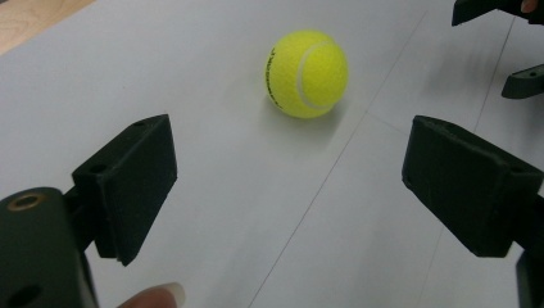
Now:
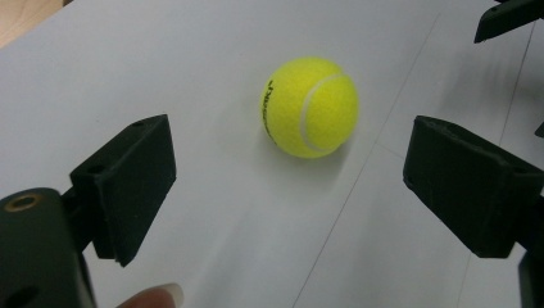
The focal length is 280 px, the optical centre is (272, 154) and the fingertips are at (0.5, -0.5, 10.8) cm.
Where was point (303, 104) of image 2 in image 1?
[300, 63]
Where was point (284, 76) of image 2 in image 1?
[284, 42]
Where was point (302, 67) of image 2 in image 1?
[299, 35]
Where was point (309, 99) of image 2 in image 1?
[305, 59]
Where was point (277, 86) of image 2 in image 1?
[278, 51]
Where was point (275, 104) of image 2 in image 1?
[276, 65]
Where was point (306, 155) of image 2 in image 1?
[302, 115]
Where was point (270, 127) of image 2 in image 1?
[271, 87]
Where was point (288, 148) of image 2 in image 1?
[286, 105]
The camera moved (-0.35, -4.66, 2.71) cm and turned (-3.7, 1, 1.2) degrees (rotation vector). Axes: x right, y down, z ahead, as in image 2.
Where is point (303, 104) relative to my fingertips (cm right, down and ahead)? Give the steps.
In image 1: (300, 63)
Lens distortion: small
Corrected for the turn = (300, 63) rotated by (3.7, -1, -1.2) degrees = (294, 42)
Shift in y = 42 - 104 = -62 px
Pixels from centre = 42 - 154 = -112 px
Depth = (focal length * move down - pixels from centre * move ahead) / shift = (280 * (-4.66) - (-112) * 2.71) / (-62) = (-1304.8 - (-303.52)) / (-62) = -1001.28 / (-62) = 16.1 cm
Right of the camera = (x - centre x) * depth / focal length = (303 - 272) * 16.1 / 280 = 1.8 cm
Down from the camera = (y - centre y) * depth / focal length = (104 - 154) * 16.1 / 280 = -2.9 cm
From the fingertips = (right, down, depth) - fingertips = (1.8, -2.9, 16.1) - (0.5, -0.5, 10.8) = (1.3, -2.4, 5.3) cm
Would closing now pinch that exact spot? no
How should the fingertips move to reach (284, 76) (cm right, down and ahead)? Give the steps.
In image 1: (284, 42)
Lens distortion: small
Corrected for the turn = (284, 42) rotated by (3.7, -1, -1.2) degrees = (277, 20)
Shift in y = 20 - 76 = -56 px
Pixels from centre = 20 - 154 = -134 px
Depth = (focal length * move down - pixels from centre * move ahead) / shift = (280 * (-4.66) - (-134) * 2.71) / (-56) = (-1304.8 - (-363.14)) / (-56) = -941.66 / (-56) = 16.8 cm
Right of the camera = (x - centre x) * depth / focal length = (284 - 272) * 16.8 / 280 = 0.7 cm
Down from the camera = (y - centre y) * depth / focal length = (76 - 154) * 16.8 / 280 = -4.7 cm
From the fingertips = (right, down, depth) - fingertips = (0.7, -4.7, 16.8) - (0.5, -0.5, 10.8) = (0.2, -4.2, 6.0) cm
Would closing now pinch that exact spot? no
